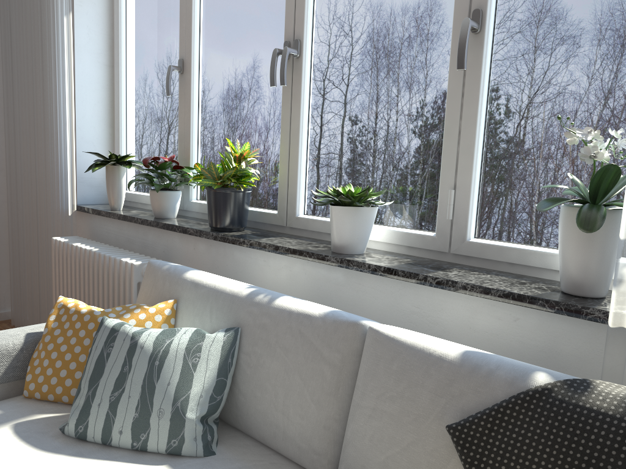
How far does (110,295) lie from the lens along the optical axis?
2.45 metres

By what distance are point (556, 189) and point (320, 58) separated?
41.0 inches

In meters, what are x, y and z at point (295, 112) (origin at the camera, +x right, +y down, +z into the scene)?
(-0.07, -0.53, 2.18)

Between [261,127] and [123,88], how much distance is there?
1226 mm

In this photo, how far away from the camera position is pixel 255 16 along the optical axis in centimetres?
235

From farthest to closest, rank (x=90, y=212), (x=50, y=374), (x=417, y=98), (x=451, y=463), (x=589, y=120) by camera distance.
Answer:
(x=90, y=212), (x=417, y=98), (x=50, y=374), (x=589, y=120), (x=451, y=463)

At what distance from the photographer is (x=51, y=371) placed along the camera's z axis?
1.68 meters

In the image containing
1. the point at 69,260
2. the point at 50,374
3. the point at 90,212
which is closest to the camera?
the point at 50,374

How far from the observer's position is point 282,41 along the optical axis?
226 cm

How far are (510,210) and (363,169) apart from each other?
0.58 metres

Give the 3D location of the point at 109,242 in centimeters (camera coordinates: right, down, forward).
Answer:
(-109, -1, 290)

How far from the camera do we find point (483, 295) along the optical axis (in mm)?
1416

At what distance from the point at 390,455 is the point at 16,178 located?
328 cm

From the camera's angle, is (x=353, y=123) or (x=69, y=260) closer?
(x=353, y=123)

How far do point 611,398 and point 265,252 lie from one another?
1.31m

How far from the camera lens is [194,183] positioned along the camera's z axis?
104 inches

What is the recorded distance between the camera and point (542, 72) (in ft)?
5.09

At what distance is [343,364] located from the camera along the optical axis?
1.36m

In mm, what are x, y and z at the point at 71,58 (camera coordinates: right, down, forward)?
(-1294, -994, 2900)

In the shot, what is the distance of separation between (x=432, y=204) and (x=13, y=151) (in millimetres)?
2935

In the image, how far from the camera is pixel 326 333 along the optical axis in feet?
4.60

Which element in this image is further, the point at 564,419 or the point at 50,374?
the point at 50,374

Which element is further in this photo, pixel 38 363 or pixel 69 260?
pixel 69 260
